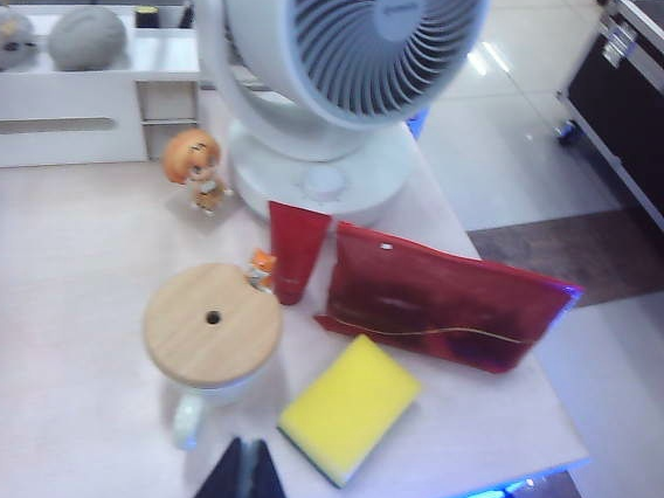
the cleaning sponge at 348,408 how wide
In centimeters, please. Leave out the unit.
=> 6.7
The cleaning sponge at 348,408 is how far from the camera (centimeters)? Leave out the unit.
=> 42.2
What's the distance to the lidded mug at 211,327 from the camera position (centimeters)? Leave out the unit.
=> 39.7
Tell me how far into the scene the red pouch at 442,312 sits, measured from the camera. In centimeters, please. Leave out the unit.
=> 46.1
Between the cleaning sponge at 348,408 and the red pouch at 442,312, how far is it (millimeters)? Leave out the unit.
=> 117
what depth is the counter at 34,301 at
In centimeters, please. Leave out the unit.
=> 48.7
